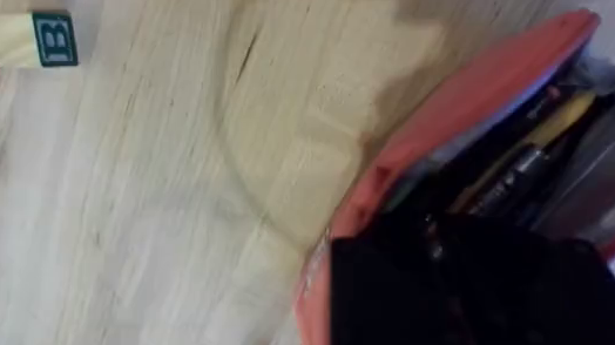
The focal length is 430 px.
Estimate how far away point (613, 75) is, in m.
0.208
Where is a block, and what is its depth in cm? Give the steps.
Pixel: (33, 40)
Edge pixels: (31, 13), (33, 67)
Span in pixels = sqrt((33 - 31)**2 + (67 - 13)**2) = 54 px
Real span ~ 2.9 cm
Distance from the camera = focal length * real span / span in pixels = 430 * 2.9 / 54 = 23.1 cm
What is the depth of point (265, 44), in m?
0.246
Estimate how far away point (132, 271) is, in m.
0.312
